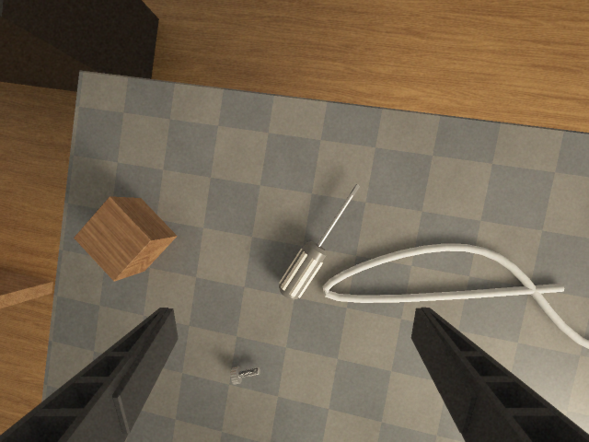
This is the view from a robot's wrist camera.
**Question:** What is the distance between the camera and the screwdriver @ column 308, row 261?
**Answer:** 9.8 in

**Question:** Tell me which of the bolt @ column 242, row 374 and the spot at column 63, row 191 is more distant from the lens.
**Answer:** the spot at column 63, row 191

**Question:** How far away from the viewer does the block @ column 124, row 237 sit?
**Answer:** 9.7 in

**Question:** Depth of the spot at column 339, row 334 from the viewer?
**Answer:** 10.6 in

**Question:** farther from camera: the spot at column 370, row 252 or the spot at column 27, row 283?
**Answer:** the spot at column 27, row 283

